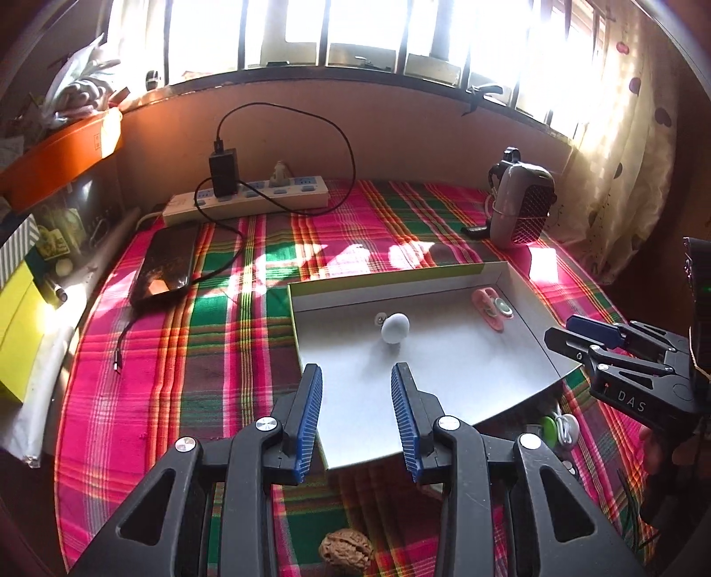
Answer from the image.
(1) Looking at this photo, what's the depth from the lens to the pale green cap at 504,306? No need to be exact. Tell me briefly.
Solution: 25 centimetres from the camera.
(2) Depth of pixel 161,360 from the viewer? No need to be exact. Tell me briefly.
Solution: That's 19 centimetres.
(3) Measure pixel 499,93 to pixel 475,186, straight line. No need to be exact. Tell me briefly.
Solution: I get 24 centimetres.
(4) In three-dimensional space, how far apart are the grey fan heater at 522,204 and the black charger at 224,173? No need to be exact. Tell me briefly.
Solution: approx 42 centimetres
